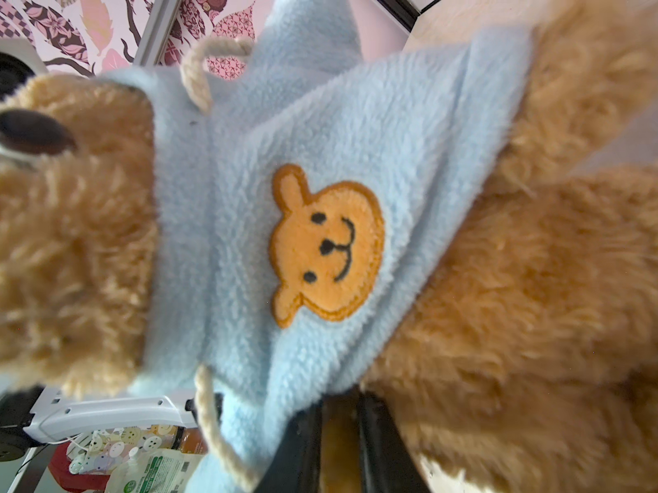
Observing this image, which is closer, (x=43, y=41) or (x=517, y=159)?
(x=517, y=159)

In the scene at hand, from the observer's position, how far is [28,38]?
486mm

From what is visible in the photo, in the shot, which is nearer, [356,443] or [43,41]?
[356,443]

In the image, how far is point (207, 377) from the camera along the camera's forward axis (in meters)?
0.081

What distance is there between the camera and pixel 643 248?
67mm

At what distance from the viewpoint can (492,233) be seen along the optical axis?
7.1cm

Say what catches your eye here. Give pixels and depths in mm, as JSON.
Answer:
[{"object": "light blue shirt", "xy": [339, 127], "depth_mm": 71}]

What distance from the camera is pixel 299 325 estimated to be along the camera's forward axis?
76 mm

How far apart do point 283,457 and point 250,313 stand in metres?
0.033

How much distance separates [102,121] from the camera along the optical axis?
7.4 centimetres

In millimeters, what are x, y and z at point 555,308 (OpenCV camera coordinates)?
(58, 15, 70)

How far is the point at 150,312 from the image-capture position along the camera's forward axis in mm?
71

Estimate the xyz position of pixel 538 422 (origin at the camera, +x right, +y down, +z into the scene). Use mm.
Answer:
(59, 46, 77)

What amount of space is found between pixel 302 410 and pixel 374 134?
0.070 meters

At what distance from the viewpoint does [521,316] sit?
70 millimetres

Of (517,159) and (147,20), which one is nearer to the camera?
(517,159)

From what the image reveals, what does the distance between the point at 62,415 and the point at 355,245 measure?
475 millimetres

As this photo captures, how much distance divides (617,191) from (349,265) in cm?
7.0
